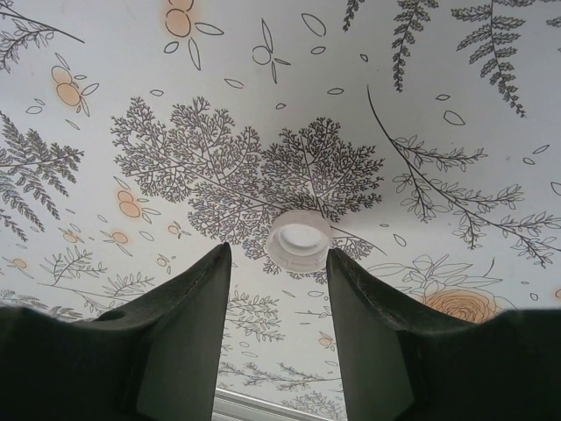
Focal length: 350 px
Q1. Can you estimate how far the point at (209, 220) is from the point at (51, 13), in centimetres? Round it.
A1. 10 cm

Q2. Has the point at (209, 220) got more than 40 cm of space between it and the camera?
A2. no

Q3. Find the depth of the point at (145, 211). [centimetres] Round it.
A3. 18 cm

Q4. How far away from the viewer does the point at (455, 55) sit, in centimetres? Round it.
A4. 11 cm

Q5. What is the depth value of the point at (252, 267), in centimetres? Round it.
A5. 19 cm

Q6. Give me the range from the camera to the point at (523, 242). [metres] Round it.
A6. 0.15 m

